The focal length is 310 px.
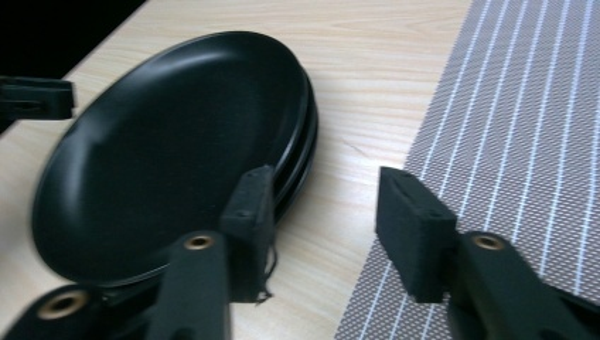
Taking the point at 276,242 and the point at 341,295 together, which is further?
the point at 276,242

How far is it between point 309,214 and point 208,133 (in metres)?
0.107

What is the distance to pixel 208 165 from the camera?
22.8cm

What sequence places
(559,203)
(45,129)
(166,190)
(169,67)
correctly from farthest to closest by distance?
(45,129), (169,67), (166,190), (559,203)

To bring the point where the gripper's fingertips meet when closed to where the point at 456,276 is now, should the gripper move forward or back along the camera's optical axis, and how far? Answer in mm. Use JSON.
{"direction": "back", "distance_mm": 42}

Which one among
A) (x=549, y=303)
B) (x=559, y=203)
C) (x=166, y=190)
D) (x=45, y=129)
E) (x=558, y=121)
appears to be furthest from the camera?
(x=45, y=129)

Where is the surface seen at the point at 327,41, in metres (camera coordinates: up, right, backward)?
(0.121, 0.027, -0.292)

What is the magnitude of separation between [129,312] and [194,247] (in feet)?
0.057

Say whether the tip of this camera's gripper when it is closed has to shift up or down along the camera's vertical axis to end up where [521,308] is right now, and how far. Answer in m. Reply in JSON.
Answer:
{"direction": "down", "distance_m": 0.017}

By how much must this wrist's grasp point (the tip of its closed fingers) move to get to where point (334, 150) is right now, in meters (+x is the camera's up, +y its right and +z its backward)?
(0.020, 0.016, -0.105)

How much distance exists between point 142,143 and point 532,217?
27.4cm

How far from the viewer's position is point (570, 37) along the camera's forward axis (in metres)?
0.208

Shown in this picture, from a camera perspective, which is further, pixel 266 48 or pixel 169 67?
pixel 169 67

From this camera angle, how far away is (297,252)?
184mm

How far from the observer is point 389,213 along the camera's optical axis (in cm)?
9.1

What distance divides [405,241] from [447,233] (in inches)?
0.47

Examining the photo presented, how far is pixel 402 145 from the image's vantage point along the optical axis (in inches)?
7.95

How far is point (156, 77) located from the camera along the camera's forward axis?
0.908 feet

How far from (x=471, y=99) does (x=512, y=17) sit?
0.091 m

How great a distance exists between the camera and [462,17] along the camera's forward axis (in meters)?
0.253

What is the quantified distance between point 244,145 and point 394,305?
142 mm

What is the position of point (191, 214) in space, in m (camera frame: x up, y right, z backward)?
(-0.031, -0.073, -0.209)

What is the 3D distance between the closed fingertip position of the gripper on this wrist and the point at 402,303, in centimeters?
8.3

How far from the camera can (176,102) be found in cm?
26.8

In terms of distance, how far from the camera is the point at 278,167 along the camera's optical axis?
0.166m

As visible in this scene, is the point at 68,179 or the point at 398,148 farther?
the point at 68,179

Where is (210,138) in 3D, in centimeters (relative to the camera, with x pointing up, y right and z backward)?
(2.5, -7.0, -24.0)
